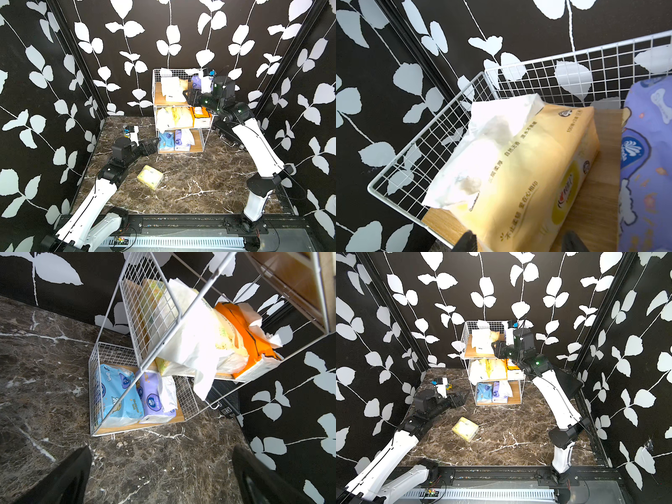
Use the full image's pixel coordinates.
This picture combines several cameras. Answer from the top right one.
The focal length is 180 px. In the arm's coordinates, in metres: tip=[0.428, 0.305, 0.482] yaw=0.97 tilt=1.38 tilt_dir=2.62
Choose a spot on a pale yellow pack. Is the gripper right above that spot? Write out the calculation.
Pale yellow pack: at (529, 171)
Where the gripper would land: (523, 244)
Gap right in the picture ~ 0.010 m
Gap up in the picture ~ 0.036 m
Picture right, in the arm's axes = (cos(yaw), sin(yaw)) = (cos(0.97), sin(0.97)) = (0.565, 0.825)
Picture up, in the arm's axes = (-sin(yaw), cos(yaw)) = (-0.825, 0.565)
Move = gap right * picture right + gap up * picture up = 0.010 * (0.565, 0.825) + 0.036 * (-0.825, 0.565) = (-0.024, 0.029) m
Goal = tip + move = (0.428, 0.305) + (-0.024, 0.029) = (0.404, 0.334) m
Length of the move = sqrt((-0.024)**2 + 0.029**2) = 0.038 m
Lined up (within 0.02 m)? 0.038 >= 0.02, so no
